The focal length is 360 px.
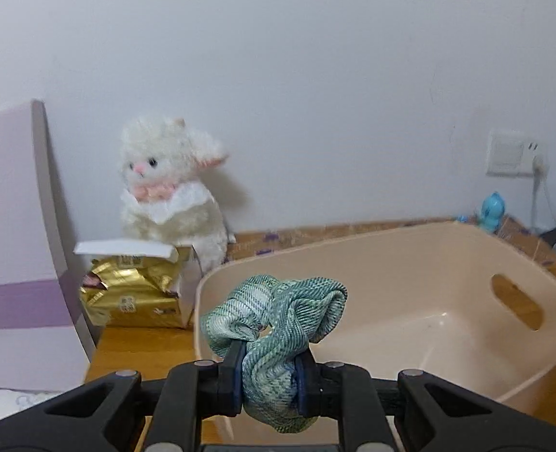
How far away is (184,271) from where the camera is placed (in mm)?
427

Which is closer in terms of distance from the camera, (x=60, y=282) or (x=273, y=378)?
(x=273, y=378)

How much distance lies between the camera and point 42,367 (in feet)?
1.83

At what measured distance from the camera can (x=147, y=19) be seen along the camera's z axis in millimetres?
459

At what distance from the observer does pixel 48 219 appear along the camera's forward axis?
50.0cm

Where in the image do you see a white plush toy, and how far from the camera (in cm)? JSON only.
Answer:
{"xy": [174, 188], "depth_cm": 47.0}

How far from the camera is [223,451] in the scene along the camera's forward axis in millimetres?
56

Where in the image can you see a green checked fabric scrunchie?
(274, 327)

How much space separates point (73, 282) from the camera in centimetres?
56.2

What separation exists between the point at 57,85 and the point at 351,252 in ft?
1.70

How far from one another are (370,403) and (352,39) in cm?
55.5

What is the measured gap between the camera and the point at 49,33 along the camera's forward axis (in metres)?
0.44

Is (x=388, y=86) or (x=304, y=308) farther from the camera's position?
(x=388, y=86)

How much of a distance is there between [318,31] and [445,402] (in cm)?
54.4

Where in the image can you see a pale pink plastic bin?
(550, 365)

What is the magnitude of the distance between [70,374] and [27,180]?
373mm

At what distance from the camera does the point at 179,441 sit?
0.06 m

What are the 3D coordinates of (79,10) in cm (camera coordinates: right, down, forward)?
(-30.7, -34.9, 43.2)

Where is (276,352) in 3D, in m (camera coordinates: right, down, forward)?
(-0.001, 0.044, 0.121)

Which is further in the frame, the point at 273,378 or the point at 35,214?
the point at 35,214
